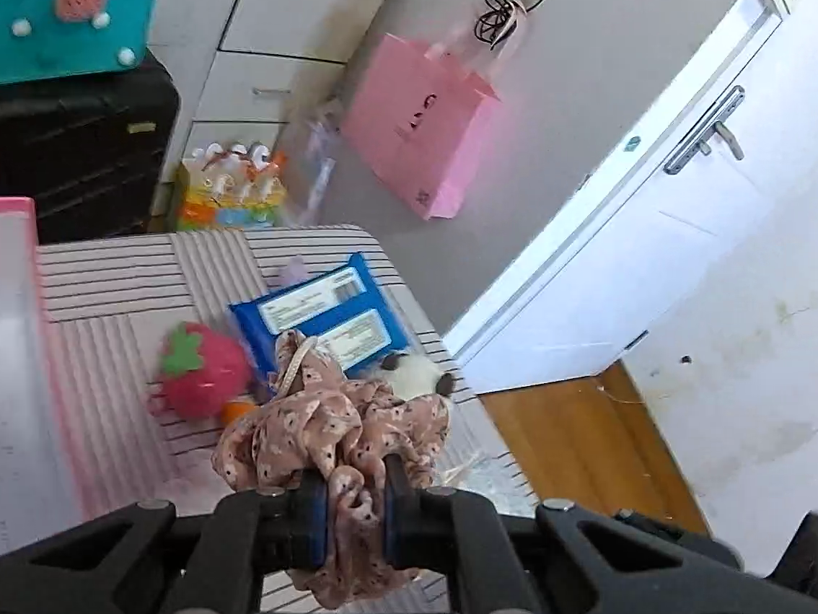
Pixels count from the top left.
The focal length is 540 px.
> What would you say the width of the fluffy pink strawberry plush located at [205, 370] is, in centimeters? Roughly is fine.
I'd estimate 6cm.
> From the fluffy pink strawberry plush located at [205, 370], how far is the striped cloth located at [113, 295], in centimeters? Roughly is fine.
Close to 11cm.
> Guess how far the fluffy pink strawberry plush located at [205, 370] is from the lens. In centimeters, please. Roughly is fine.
Looks like 33cm.
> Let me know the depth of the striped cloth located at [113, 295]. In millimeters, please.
I'd estimate 371mm.
